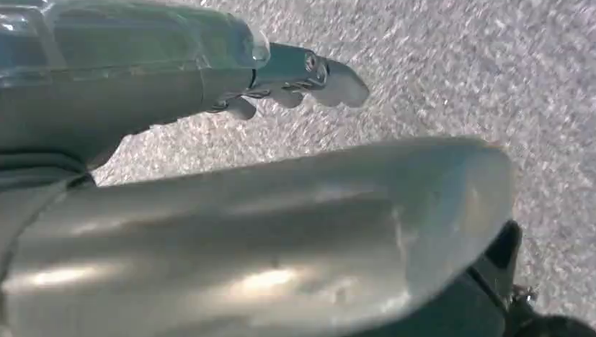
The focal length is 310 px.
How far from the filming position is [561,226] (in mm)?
491

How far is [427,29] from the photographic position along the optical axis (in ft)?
1.792

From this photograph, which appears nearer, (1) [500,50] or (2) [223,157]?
(1) [500,50]

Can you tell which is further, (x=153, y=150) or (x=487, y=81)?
(x=153, y=150)

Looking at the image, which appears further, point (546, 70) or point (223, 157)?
point (223, 157)

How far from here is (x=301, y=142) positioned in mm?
660

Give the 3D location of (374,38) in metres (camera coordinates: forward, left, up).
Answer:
(0.584, -0.145, 0.248)

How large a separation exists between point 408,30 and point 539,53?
0.211 metres

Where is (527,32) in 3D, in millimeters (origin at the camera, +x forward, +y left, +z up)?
(488, -371, 220)

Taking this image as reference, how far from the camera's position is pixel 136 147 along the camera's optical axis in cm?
84.9

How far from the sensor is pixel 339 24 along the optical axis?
60.7 centimetres

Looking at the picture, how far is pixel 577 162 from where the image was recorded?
47.7cm

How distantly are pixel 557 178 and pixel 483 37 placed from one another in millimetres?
263

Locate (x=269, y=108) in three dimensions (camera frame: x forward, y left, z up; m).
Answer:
(0.682, 0.063, 0.132)

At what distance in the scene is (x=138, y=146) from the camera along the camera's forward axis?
2.775 ft

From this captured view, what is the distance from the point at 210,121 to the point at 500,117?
1.980 ft

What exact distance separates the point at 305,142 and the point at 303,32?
22.8 centimetres

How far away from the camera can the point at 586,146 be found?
470 mm

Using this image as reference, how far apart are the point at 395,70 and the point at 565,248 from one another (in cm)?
41.4

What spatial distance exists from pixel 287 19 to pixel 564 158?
22.21 inches

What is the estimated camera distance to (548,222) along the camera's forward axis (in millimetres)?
497
